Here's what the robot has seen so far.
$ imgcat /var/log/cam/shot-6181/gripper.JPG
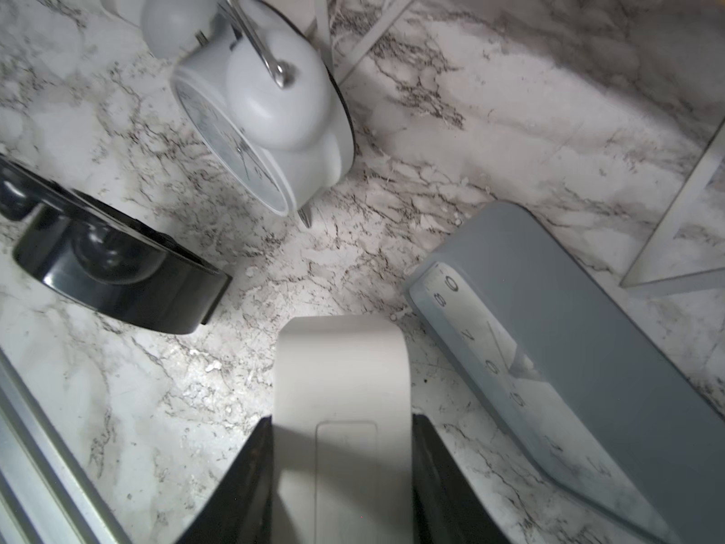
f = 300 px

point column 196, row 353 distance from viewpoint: 23.2 cm
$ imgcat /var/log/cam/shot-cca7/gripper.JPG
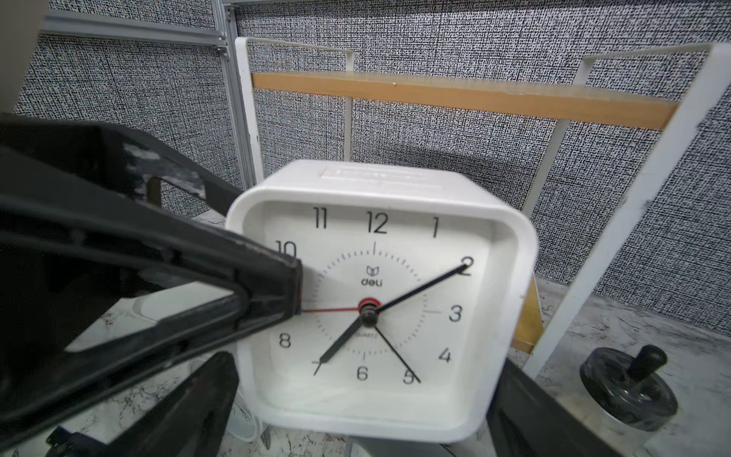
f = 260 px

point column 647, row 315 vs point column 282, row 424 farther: point column 647, row 315
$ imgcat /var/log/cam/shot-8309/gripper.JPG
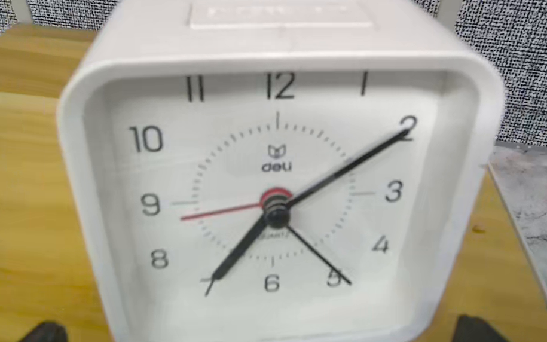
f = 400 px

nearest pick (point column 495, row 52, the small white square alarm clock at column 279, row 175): the small white square alarm clock at column 279, row 175
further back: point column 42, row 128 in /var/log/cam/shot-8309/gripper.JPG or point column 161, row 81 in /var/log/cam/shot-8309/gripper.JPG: point column 42, row 128 in /var/log/cam/shot-8309/gripper.JPG
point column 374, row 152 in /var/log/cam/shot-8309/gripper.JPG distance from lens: 9.3 cm
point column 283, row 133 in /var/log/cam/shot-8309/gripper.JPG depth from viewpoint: 9.3 cm
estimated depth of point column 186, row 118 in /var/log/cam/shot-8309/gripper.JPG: 9.0 cm
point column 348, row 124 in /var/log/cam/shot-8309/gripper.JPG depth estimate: 9.0 cm
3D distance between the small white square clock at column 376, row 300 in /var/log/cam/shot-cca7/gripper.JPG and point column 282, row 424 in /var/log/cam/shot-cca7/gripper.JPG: 5.1 cm
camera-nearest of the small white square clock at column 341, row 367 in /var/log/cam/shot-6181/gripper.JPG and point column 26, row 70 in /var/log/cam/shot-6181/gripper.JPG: the small white square clock at column 341, row 367 in /var/log/cam/shot-6181/gripper.JPG
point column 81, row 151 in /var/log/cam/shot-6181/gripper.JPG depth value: 26.8 cm
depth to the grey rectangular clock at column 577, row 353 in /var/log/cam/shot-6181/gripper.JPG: 13.2 cm
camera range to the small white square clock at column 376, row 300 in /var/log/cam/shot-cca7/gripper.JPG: 8.3 cm
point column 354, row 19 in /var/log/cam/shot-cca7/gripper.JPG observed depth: 55.5 cm
